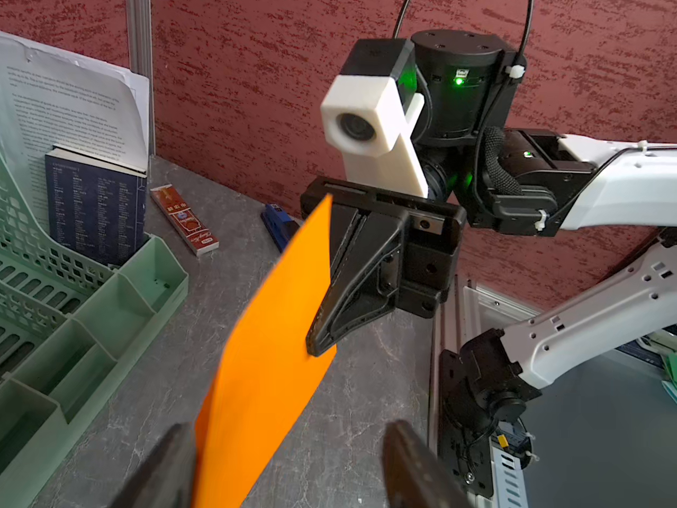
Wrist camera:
| pixel of the paper | 269,362 |
